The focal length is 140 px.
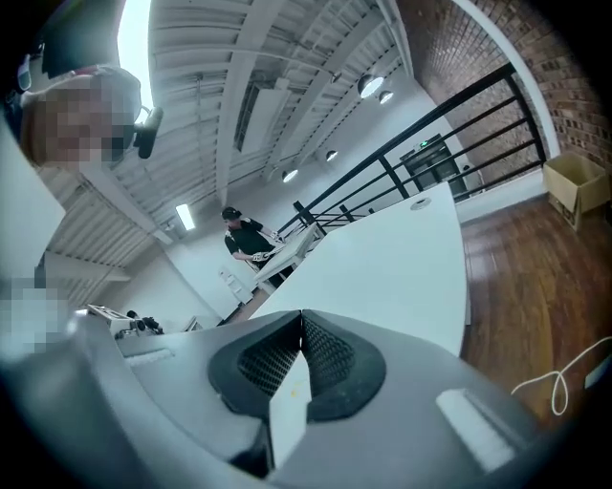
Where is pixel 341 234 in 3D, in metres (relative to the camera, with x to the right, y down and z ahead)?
(0.162, -0.024, 0.627)

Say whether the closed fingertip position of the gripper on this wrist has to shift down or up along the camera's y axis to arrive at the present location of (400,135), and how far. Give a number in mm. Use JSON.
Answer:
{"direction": "up", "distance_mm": 936}

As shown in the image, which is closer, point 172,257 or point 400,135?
point 400,135

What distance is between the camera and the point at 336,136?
516.4cm

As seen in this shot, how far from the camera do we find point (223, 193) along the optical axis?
3.45m

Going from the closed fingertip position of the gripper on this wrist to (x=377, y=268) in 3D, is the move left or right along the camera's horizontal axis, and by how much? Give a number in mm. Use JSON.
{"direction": "right", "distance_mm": 158}

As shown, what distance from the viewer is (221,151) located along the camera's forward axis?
7.309 feet

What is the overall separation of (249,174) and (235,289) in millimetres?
3513

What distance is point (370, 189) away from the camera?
507.0 centimetres

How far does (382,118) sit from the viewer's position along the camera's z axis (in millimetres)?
3777

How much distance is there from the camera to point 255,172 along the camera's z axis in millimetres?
4337

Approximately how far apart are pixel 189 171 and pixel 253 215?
236.8cm

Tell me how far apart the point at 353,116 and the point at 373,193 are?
308.1 cm

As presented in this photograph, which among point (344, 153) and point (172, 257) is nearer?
point (172, 257)

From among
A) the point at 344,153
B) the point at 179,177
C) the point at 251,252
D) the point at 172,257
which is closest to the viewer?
the point at 251,252

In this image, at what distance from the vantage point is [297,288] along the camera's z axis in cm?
46.9

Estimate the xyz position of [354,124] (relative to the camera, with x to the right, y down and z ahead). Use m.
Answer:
(1.866, -4.384, 4.476)

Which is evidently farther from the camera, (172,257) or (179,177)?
(172,257)

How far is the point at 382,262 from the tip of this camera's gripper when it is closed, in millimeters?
248

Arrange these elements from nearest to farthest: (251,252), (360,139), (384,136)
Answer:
(251,252)
(384,136)
(360,139)

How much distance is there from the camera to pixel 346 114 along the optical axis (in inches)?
167.88

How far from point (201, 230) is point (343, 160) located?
233.38 inches

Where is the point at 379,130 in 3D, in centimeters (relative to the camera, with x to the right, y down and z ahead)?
(265.0, -393.0, 410.9)

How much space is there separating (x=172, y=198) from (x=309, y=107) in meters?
3.50

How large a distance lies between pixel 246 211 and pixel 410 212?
4604 millimetres

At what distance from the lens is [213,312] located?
3.40 meters

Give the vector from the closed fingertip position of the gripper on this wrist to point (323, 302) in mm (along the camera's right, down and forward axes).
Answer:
(50, 91, 209)
